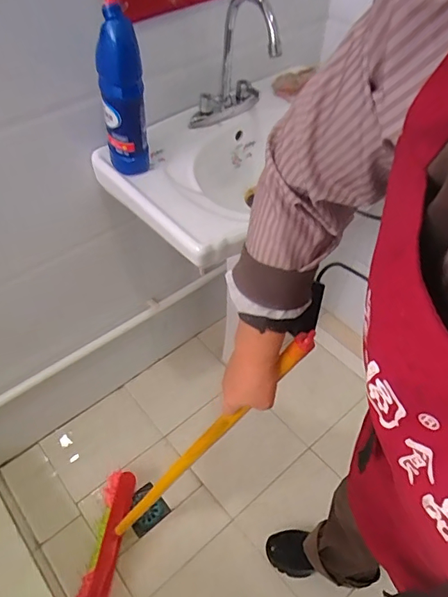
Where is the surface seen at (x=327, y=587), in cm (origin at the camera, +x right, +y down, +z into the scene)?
(24.9, 70.2, 108.6)

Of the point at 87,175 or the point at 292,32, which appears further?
the point at 292,32

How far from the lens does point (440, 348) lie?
201 mm

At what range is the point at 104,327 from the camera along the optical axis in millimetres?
1202

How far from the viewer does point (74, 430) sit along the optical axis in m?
1.34

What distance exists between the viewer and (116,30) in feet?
2.19

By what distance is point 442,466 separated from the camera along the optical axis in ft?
0.83

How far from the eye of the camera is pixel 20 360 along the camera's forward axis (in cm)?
106.6

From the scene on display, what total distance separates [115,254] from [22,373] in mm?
381

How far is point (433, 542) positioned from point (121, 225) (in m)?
0.91

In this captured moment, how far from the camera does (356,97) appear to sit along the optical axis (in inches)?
11.28

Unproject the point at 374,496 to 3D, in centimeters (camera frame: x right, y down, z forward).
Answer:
(20.0, 26.6, 60.2)

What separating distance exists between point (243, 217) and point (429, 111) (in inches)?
22.67

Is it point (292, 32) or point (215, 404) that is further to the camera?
point (215, 404)

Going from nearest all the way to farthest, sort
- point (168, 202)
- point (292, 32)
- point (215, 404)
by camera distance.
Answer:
point (168, 202)
point (292, 32)
point (215, 404)

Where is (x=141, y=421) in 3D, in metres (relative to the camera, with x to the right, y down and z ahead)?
(-0.265, 0.392, 1.397)

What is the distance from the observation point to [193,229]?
73.7 cm

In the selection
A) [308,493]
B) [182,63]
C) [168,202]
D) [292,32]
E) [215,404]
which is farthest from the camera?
[215,404]

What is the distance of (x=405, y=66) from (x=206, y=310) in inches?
53.78

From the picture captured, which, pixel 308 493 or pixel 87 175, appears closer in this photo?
pixel 87 175

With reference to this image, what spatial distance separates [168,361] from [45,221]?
0.74 metres

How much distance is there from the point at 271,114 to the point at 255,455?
3.103 feet

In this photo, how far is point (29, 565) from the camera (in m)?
0.98
